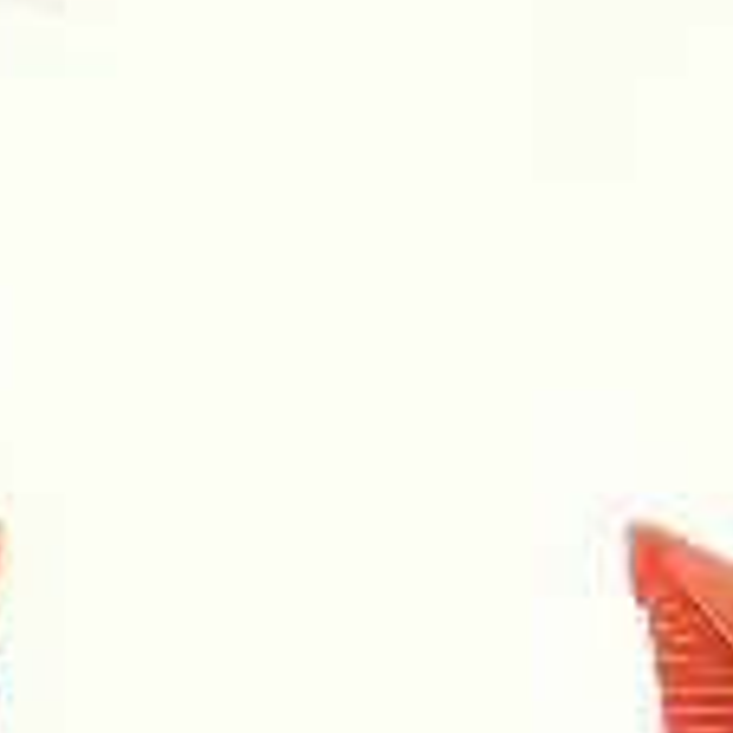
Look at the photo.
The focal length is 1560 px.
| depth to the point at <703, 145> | 47.7 cm |
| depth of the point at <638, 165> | 47.8 cm |
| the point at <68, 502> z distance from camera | 47.7 cm |
